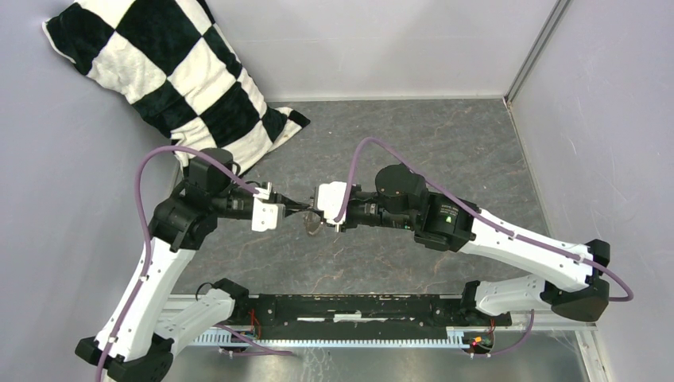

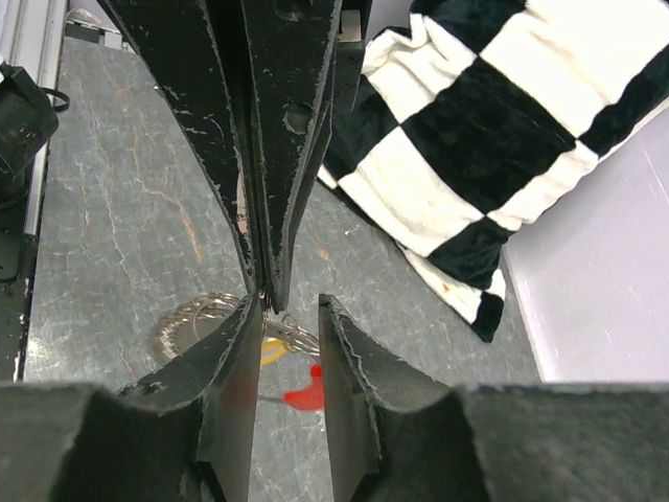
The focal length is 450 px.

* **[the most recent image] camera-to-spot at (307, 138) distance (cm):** 12.9
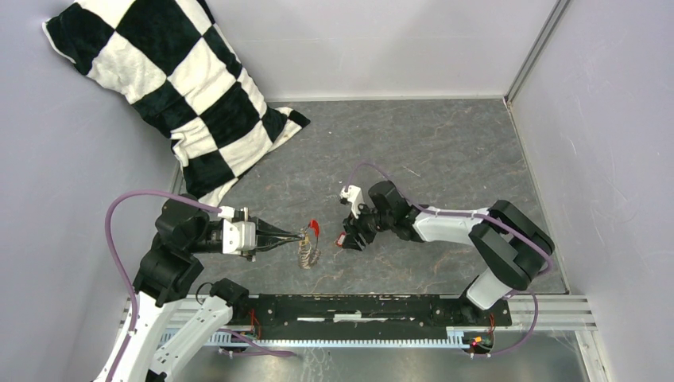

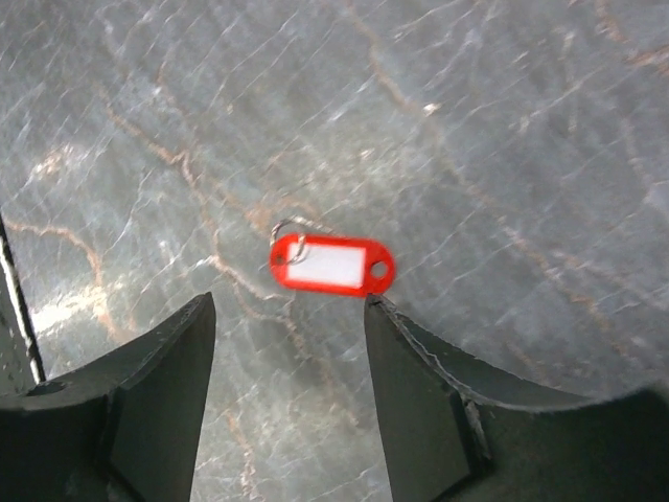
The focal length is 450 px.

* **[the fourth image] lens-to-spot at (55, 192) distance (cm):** 21.0
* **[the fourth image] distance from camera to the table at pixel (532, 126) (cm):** 16.0
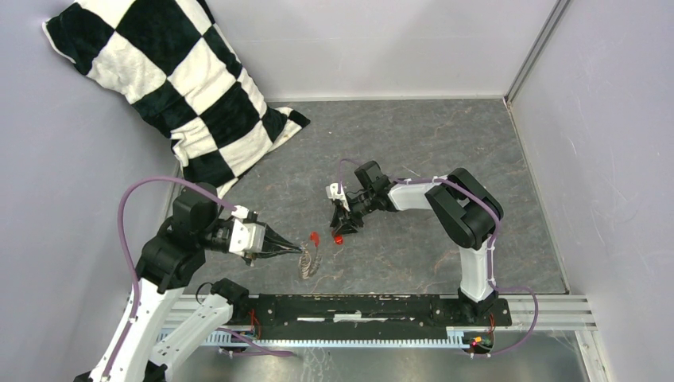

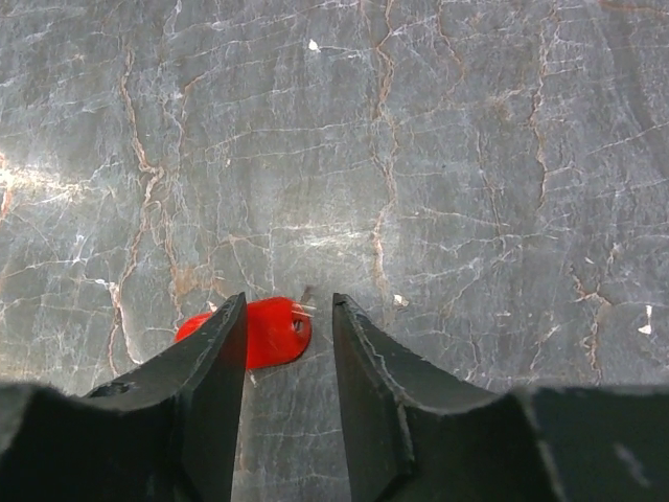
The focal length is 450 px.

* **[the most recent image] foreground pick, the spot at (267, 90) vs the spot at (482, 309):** spot at (482, 309)
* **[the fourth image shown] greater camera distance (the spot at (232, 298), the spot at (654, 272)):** spot at (232, 298)
